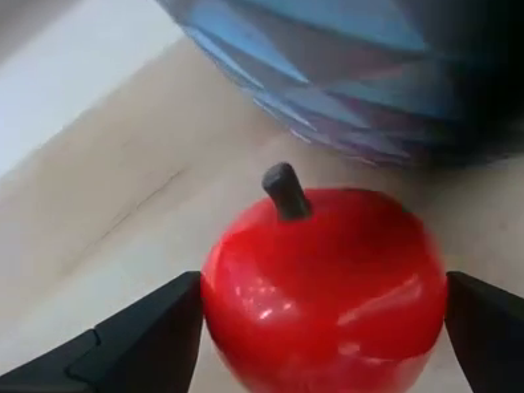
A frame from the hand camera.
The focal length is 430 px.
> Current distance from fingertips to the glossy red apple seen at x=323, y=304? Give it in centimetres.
Approximately 2.4 cm.
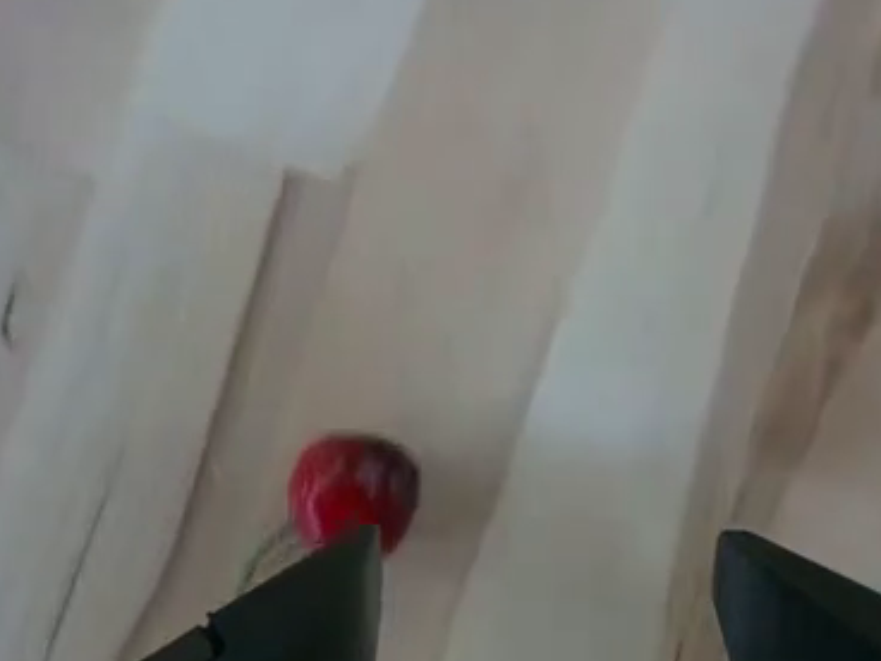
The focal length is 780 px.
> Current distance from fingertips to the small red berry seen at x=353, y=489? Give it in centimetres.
Approximately 4.0 cm.
